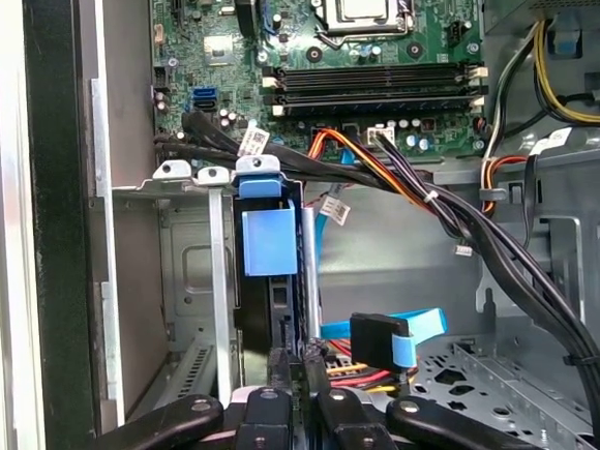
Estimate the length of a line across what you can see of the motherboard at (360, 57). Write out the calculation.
Actual size ≈ 24.4 cm
Endpoints: (154, 57), (481, 57)
Apparent size = 481 - 154 = 327 px
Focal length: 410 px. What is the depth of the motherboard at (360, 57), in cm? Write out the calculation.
Distance = focal length * actual size / apparent size = 410 * 24.4 / 327 = 30.6 cm
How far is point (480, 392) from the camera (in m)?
0.247
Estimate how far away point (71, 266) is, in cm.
14.6
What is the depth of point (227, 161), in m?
0.249
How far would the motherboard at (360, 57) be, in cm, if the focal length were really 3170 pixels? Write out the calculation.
Distance = focal length * actual size / apparent size = 3170 * 24.4 / 327 = 236.5 cm
